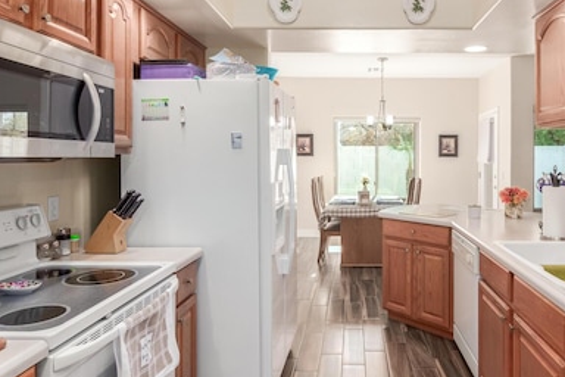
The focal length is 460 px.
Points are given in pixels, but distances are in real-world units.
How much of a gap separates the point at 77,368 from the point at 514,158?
195 inches

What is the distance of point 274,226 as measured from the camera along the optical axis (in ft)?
8.35

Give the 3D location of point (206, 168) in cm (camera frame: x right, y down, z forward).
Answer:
(-38, -11, 252)

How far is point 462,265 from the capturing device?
292 centimetres

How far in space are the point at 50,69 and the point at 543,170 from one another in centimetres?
548

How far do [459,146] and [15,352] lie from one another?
737 centimetres

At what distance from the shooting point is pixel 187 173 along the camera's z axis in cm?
254

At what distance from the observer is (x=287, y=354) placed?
3.14 m

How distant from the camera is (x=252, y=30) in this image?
3105 millimetres

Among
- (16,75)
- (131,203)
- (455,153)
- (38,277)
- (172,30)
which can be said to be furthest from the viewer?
(455,153)

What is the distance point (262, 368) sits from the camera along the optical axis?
2.55 m

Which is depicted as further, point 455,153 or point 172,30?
point 455,153

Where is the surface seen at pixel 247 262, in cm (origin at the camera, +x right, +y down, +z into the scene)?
(-17, 39, 251)

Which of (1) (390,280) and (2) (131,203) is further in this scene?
(1) (390,280)

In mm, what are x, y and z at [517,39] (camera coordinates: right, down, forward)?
(1710, -1089, 3112)

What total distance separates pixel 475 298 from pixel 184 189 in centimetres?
175

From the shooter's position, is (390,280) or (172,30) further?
(390,280)

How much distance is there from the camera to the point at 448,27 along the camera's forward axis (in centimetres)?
286

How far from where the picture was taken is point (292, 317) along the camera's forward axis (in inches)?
125

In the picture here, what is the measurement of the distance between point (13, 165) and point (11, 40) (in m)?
0.76

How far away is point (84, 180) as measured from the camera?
2.67 metres

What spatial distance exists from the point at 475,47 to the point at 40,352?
3.33 metres

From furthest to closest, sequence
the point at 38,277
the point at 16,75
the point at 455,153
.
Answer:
the point at 455,153
the point at 38,277
the point at 16,75
